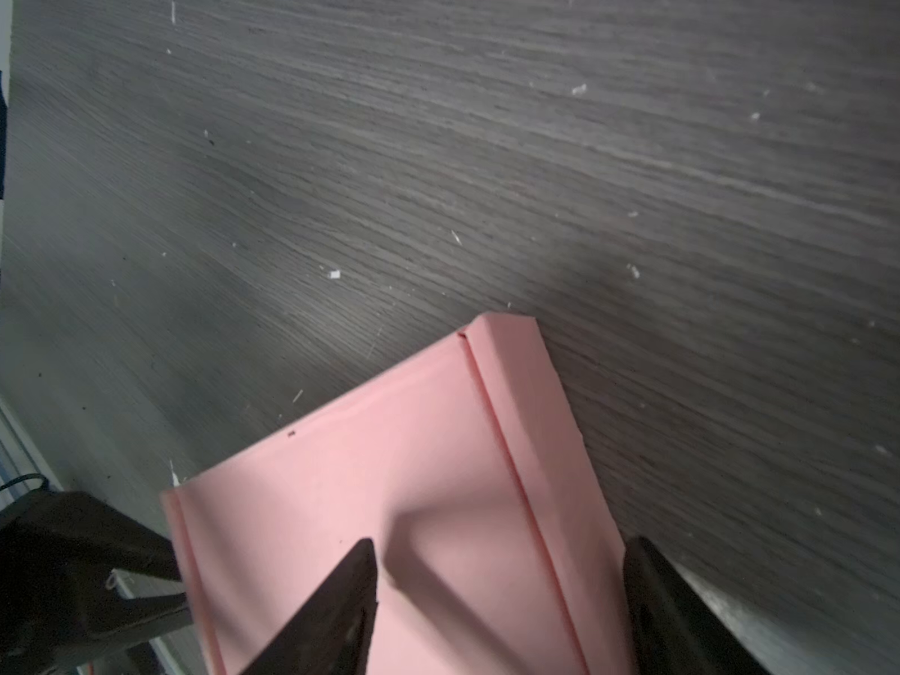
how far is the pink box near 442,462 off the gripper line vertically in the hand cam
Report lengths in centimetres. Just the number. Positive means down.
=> -2.1
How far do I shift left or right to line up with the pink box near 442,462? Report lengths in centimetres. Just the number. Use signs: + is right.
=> -1.4
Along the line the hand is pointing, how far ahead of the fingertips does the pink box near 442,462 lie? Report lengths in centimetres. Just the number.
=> 0.8
